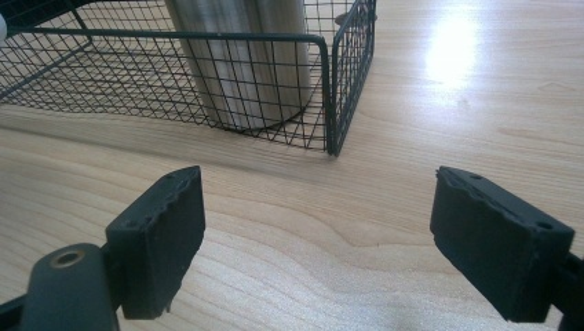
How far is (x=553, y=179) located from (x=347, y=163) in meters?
0.110

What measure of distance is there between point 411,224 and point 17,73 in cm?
48.0

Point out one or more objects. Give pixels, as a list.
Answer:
- mesh [234,76]

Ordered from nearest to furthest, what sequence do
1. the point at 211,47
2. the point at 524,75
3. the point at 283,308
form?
the point at 283,308 < the point at 211,47 < the point at 524,75

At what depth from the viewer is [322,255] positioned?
0.147 metres

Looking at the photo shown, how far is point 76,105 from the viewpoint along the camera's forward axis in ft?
0.954

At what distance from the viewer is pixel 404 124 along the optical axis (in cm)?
20.8

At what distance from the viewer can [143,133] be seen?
0.242m

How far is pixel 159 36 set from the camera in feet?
0.551

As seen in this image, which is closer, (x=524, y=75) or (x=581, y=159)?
(x=581, y=159)

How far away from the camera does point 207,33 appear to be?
15.8 cm

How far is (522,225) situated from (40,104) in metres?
0.395

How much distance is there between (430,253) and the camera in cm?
14.1

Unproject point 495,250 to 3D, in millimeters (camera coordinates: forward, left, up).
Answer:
(71, -48, -20)

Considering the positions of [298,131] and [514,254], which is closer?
[514,254]

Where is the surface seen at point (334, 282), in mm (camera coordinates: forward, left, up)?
(137, -19, -54)

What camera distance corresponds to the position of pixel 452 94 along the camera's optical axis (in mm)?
225

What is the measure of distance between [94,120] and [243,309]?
0.229 m
